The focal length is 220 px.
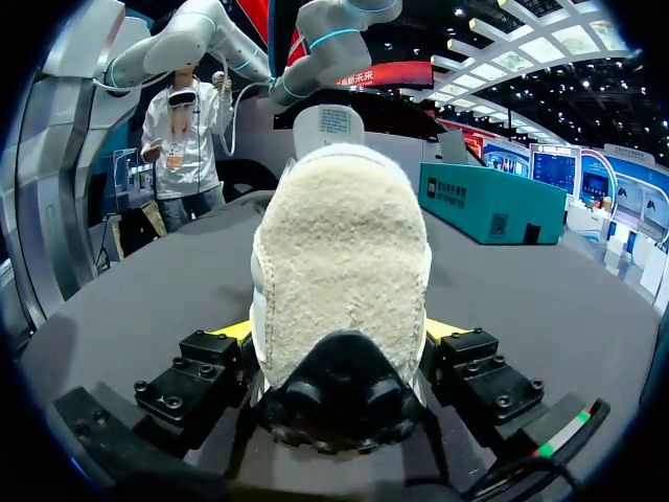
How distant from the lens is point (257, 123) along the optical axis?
89.19 inches

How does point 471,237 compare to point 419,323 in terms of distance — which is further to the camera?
point 471,237

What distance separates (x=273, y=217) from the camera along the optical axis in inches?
2.97

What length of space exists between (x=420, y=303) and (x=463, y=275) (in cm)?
21.7

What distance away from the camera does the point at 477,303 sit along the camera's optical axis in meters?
0.187

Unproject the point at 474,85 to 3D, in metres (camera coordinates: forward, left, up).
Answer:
(4.020, -3.602, 4.167)

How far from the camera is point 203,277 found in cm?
22.0

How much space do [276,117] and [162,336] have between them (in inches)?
105.99

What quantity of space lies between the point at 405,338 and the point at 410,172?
8.763 ft

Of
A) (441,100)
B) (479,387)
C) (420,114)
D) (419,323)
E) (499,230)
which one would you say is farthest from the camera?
(441,100)

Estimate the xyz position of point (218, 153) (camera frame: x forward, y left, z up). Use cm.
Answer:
(232.4, 150.5, 109.3)

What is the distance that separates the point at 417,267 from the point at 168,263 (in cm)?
31.6

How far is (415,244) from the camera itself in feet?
0.250

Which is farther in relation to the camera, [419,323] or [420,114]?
[420,114]

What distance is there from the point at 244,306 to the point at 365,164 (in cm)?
16.6

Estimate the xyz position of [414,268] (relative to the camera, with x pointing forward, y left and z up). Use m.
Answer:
(0.073, -0.026, -0.009)

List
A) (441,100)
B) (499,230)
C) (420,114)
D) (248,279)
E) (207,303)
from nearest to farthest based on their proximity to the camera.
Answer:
(207,303) → (248,279) → (499,230) → (420,114) → (441,100)

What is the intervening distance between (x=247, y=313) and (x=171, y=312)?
78 millimetres

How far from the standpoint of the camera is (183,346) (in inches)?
2.52

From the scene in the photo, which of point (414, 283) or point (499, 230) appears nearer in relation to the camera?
point (414, 283)

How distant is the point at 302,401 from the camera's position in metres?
0.052

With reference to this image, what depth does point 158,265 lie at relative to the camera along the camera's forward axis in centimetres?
23.3

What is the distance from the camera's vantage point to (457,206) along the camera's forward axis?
436 mm
